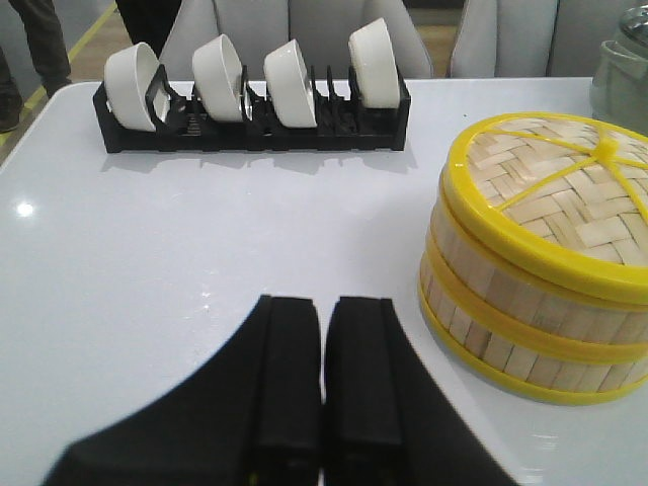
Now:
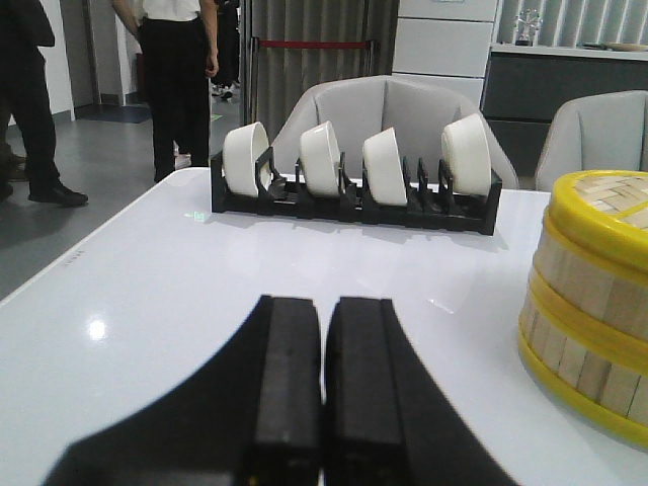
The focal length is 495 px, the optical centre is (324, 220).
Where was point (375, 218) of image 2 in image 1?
[285, 144]
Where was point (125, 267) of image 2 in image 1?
[20, 248]
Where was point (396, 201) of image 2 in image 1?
[305, 124]
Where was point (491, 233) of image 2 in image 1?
[402, 148]
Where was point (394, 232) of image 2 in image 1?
[306, 158]
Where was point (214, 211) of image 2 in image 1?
[109, 151]
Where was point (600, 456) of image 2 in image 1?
[480, 406]
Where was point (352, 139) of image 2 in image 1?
[257, 25]
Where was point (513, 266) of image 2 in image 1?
[422, 190]
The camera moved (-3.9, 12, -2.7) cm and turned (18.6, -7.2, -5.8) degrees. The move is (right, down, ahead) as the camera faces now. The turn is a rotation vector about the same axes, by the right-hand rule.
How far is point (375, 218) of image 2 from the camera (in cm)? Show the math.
Match in image 1: (285, 144)
Lens distortion: small
Without the rotation = (285, 144) rotated by (-18.6, 7.2, 5.8) degrees = (347, 306)
Disparity in y = 306 - 218 = 88 px
Pixels from centre = 306 - 220 = 86 px
Depth = (focal length * move down - pixels from centre * move ahead) / disparity = (495 * 12 - 86 * (-2.7)) / 88 = (5940 - (-232.2)) / 88 = 6172.2 / 88 = 70.1 cm
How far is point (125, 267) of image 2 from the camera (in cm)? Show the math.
Match in image 1: (20, 248)
Lens distortion: small
Without the rotation = (20, 248) rotated by (-18.6, 7.2, 5.8) degrees = (75, 381)
Disparity in y = 381 - 267 = 114 px
Pixels from centre = 381 - 220 = 161 px
Depth = (focal length * move down - pixels from centre * move ahead) / disparity = (495 * 12 - 161 * (-2.7)) / 114 = (5940 - (-434.7)) / 114 = 6374.7 / 114 = 55.9 cm
